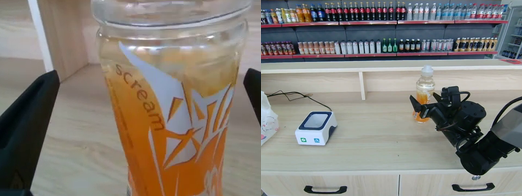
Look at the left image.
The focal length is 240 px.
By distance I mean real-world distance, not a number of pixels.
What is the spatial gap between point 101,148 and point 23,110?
164 millimetres

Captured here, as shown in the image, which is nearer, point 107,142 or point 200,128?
point 200,128

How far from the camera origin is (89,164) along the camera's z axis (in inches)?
9.17

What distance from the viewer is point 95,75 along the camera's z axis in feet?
1.345

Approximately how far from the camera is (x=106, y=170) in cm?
22.4

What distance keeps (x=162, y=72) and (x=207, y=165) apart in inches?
2.21

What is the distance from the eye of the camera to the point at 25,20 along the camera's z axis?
47.7 centimetres

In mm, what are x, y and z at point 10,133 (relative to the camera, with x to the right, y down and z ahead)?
(-42, 12, 84)

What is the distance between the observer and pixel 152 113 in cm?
9.1

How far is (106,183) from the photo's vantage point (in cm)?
21.0

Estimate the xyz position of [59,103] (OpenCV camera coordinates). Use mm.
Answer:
(-100, 8, 342)

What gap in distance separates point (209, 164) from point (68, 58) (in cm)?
34.8

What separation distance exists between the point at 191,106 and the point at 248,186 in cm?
14.3

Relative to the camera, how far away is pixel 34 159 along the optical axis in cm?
9.2

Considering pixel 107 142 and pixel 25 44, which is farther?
pixel 25 44

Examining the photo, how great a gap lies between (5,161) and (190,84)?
6.3cm

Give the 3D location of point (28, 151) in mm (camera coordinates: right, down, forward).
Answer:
(-36, 19, 87)

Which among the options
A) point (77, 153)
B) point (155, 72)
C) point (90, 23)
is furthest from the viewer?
point (90, 23)

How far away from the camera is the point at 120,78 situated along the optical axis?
3.51 inches

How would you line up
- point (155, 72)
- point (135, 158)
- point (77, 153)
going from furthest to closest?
1. point (77, 153)
2. point (135, 158)
3. point (155, 72)

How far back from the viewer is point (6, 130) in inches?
3.32

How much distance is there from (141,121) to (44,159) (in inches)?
7.21

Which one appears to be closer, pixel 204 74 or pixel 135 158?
pixel 204 74
